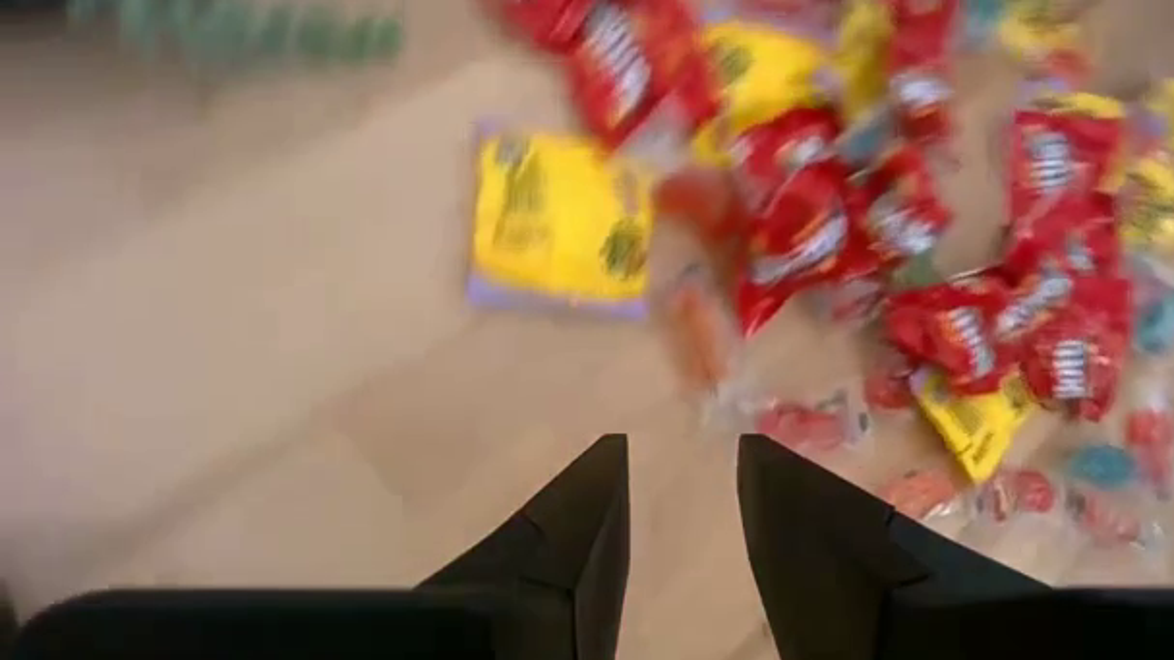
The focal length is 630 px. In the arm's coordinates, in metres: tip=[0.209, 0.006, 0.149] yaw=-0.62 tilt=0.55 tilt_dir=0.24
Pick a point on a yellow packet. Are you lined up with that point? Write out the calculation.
Yellow packet: at (565, 196)
Spot straight below the gripper: (503, 423)
Offset right in the picture ≈ 0.023 m
Offset up in the picture ≈ 0.095 m
Picture right, in the arm's axes = (cos(yaw), sin(yaw)) = (cos(-0.62), sin(-0.62)) = (0.814, -0.581)
Picture up, in the arm's axes = (-sin(yaw), cos(yaw)) = (0.581, 0.814)
Move = offset right × picture right + offset up × picture up = 0.023 × (0.814, -0.581) + 0.095 × (0.581, 0.814) = (0.074, 0.064) m
Goal = tip + move = (0.209, 0.006) + (0.074, 0.064) = (0.283, 0.070) m
Length of the move = √(0.074² + 0.064²) = 0.098 m
Lined up (within 0.02 m)? 0.098 ≥ 0.02, so no
